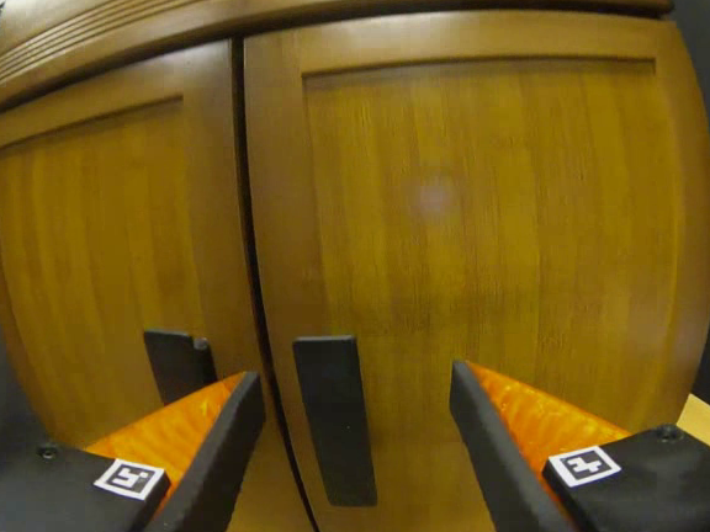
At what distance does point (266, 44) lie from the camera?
0.177m

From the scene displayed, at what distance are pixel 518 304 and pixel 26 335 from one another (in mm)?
359

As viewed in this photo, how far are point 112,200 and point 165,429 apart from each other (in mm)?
169

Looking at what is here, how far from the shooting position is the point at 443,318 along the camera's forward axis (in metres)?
0.200

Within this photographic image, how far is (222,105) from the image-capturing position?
187 millimetres

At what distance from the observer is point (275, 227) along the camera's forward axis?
0.199 metres

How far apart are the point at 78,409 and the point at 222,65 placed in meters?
0.319

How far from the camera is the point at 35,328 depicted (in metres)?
0.237

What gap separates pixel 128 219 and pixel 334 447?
0.196 m

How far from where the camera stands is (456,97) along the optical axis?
0.173 m

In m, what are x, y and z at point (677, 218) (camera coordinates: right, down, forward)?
(0.185, -0.021, 0.170)

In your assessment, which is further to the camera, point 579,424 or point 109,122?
point 109,122

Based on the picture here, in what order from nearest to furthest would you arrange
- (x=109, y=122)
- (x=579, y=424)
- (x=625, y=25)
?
(x=579, y=424)
(x=625, y=25)
(x=109, y=122)

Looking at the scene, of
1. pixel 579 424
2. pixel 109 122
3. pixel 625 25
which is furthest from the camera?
pixel 109 122

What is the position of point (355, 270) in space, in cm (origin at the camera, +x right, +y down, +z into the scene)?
(0.0, 0.3, 19.9)

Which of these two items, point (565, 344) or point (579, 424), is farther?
point (565, 344)

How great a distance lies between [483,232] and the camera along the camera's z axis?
0.187 meters

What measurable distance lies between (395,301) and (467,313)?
0.126 ft

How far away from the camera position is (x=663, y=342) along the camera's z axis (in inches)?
7.35

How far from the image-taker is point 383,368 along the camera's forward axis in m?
0.210

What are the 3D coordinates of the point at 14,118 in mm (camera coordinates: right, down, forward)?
(-264, -114, 198)

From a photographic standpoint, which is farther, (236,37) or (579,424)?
(236,37)

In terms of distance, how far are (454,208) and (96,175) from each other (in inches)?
8.37
